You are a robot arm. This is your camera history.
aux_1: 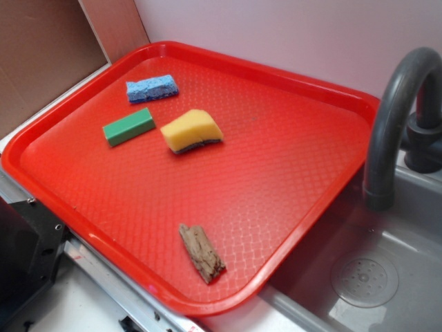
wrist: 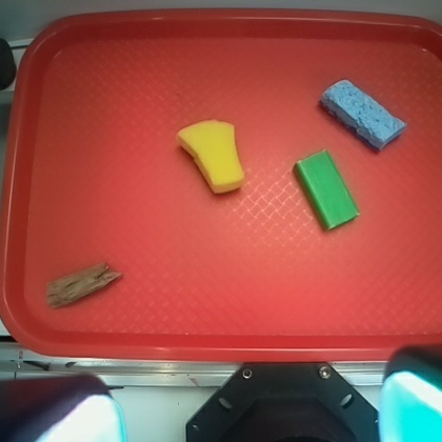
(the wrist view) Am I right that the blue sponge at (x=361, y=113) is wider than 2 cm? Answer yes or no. Yes
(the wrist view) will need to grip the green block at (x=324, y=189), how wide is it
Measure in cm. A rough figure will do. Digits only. 3
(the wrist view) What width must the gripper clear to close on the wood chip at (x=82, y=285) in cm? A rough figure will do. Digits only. 2
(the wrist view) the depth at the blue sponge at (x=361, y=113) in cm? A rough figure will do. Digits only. 30
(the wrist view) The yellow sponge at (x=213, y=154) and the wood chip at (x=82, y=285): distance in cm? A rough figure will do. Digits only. 15
